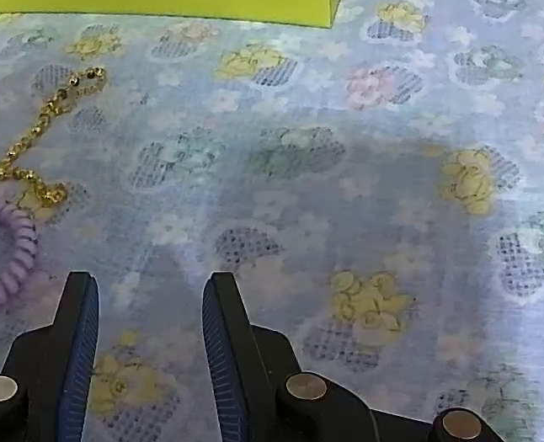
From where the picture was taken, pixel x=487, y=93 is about 21.2 cm away.
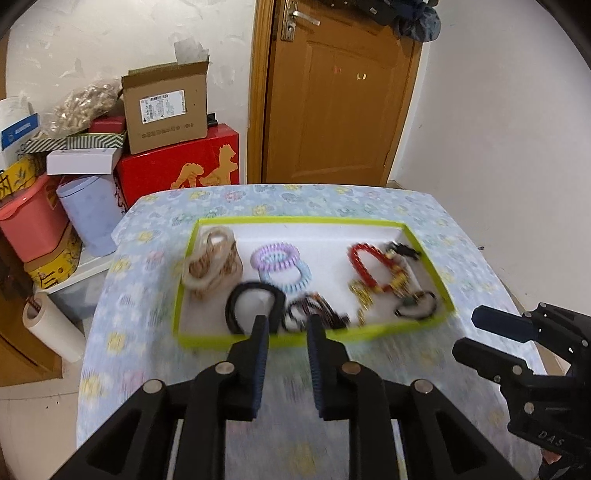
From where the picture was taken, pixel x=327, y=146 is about 105.9 cm away.
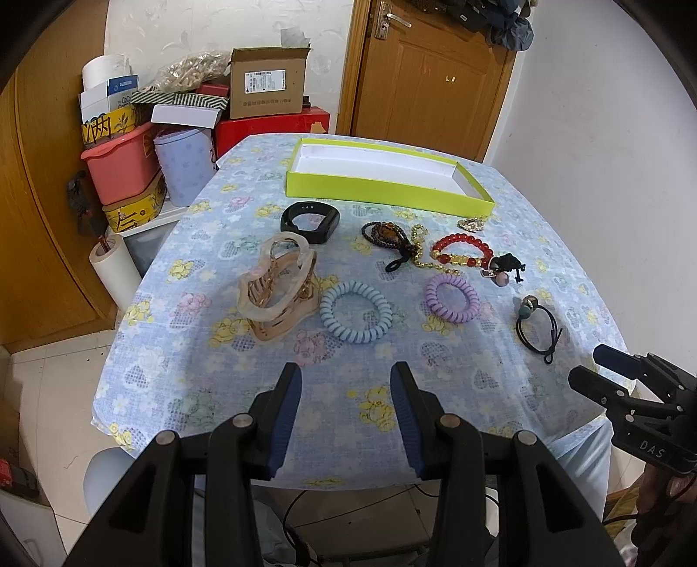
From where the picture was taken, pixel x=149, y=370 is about 14.5 cm away.
